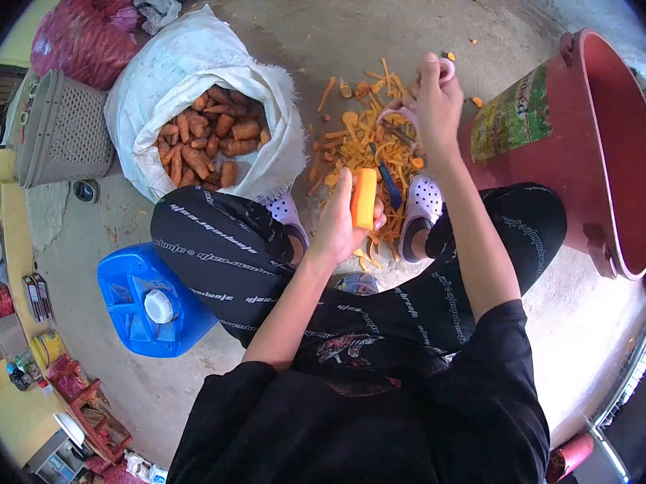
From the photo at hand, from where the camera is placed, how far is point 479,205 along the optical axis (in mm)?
248

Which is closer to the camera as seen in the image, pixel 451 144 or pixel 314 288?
pixel 451 144

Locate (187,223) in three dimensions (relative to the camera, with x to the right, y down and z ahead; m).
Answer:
(-0.171, -0.024, 0.279)

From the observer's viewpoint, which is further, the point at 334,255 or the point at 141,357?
the point at 141,357

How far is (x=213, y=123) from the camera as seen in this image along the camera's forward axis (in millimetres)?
643

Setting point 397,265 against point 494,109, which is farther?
point 397,265

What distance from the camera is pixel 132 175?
2.013 feet

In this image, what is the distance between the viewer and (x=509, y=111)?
31.9 centimetres

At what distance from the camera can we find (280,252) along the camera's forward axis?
0.51m

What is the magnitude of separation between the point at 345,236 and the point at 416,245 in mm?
367

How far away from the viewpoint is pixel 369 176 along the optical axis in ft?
0.96

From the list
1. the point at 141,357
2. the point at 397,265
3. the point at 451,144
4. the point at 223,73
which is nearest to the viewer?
the point at 451,144

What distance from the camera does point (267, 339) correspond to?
0.32 metres

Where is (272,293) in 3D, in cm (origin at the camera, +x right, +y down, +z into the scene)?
(-7.2, 7.4, 34.9)

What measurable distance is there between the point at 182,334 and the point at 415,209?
0.64m

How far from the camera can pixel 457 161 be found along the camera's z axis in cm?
24.1

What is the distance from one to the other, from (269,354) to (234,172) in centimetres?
53.8

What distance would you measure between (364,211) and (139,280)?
478mm

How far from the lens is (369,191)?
0.30 m

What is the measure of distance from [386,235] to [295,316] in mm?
439

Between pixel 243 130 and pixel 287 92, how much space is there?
0.16m

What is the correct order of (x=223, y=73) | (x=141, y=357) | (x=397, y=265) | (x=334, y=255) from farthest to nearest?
(x=141, y=357) > (x=397, y=265) > (x=223, y=73) > (x=334, y=255)

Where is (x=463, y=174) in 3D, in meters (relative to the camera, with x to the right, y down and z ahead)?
(0.159, -0.077, 0.242)
